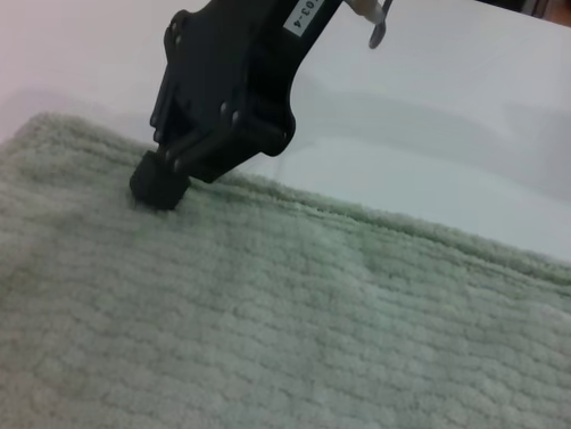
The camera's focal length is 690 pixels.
1. Where in the image can you see the towel?
295,353
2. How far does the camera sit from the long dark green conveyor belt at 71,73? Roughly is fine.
This image doesn't seem to have a long dark green conveyor belt in it.
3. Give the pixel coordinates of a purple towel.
I don't see any purple towel in this image.
